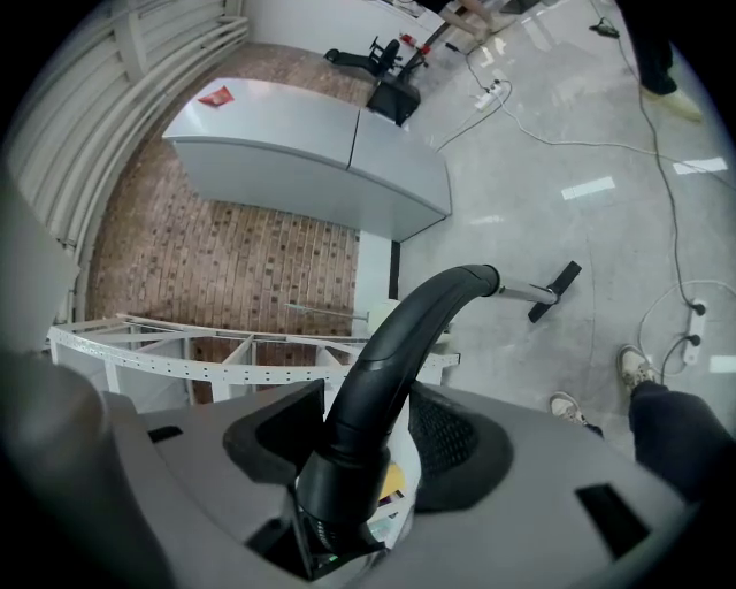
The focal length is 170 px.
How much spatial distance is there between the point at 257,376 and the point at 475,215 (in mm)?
1189

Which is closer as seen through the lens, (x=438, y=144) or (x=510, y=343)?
(x=510, y=343)

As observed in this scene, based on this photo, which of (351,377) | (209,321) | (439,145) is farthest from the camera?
(439,145)

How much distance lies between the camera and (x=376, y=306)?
879 mm

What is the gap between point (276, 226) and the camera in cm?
105.5

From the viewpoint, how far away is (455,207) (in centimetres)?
92.0

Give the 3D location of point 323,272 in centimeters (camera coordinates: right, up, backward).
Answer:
(-30.0, 18.8, -119.7)

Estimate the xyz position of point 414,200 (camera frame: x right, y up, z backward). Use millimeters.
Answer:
(263, 534, -854)

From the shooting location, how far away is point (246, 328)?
0.961 meters

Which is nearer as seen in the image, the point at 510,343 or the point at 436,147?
the point at 510,343

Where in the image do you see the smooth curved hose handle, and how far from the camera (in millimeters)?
(401, 334), 97 millimeters

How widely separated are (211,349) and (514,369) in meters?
1.613

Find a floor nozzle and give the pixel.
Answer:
(553,289)

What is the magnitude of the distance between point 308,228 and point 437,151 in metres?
1.138

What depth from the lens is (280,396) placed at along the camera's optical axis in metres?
0.068

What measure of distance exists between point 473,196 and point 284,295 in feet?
4.256

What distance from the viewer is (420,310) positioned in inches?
3.98

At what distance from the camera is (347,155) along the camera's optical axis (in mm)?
645

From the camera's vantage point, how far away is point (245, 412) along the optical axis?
0.161 ft
